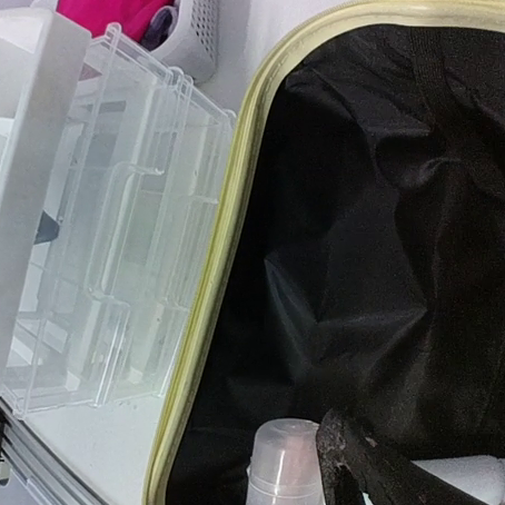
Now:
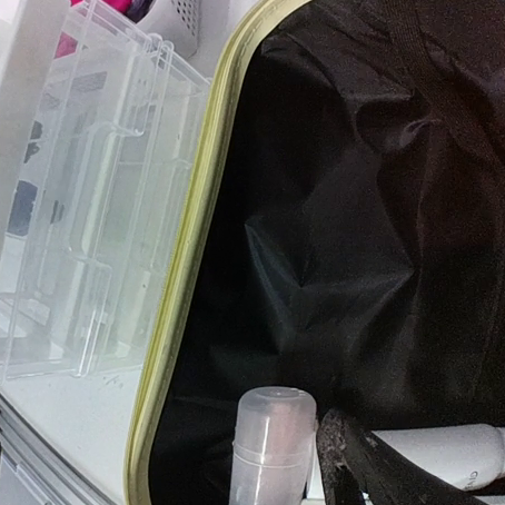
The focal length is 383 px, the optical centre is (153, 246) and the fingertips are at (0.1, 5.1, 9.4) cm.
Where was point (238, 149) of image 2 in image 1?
[260, 186]
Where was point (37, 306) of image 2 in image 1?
[53, 329]
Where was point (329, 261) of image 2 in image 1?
[346, 298]
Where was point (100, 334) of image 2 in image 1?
[117, 366]
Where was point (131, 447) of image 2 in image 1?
[150, 477]
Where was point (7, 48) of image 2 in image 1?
[27, 86]
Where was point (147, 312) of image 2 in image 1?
[160, 340]
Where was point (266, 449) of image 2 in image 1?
[281, 480]
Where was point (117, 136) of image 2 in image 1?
[136, 173]
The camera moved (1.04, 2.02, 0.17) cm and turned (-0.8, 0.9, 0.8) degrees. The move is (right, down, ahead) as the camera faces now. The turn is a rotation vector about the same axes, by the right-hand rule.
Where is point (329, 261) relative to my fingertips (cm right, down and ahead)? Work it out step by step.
Match in image 1: (346, 298)
Lens distortion: too large to triangulate
Depth by eye: about 24.4 cm
Right of the camera: about 12.1 cm
Down from the camera: about 1.1 cm
From the fingertips = (right, down, depth) - fingertips = (12.1, 1.1, 24.4) - (0.1, 5.1, 9.4) = (12.0, -4.0, 15.0) cm
Between the fingers? no
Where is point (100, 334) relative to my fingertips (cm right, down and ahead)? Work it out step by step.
Match in image 1: (117, 366)
Lens distortion: too large to triangulate
Depth by eye: about 27.6 cm
Right of the camera: about -3.9 cm
Down from the camera: about 6.5 cm
From the fingertips = (right, down, depth) - fingertips = (-3.9, 6.5, 27.6) - (0.1, 5.1, 9.4) = (-4.0, 1.4, 18.2) cm
Between the fingers? no
